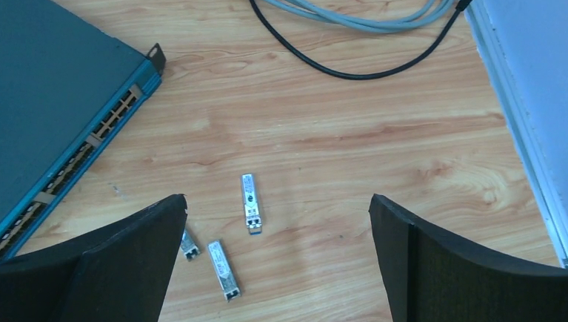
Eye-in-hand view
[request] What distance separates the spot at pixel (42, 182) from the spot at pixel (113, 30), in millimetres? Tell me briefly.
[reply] Roughly 196mm.
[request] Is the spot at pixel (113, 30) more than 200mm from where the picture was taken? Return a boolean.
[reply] true
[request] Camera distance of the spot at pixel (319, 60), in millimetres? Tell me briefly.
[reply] I'd estimate 378mm.
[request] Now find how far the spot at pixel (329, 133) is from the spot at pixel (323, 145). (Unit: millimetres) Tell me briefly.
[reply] It's about 16mm.
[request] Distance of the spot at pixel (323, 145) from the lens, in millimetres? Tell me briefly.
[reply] 348mm or so.
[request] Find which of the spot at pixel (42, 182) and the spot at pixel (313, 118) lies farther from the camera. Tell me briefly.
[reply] The spot at pixel (313, 118) is further away.
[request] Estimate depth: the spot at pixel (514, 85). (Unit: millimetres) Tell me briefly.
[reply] Close to 389mm.
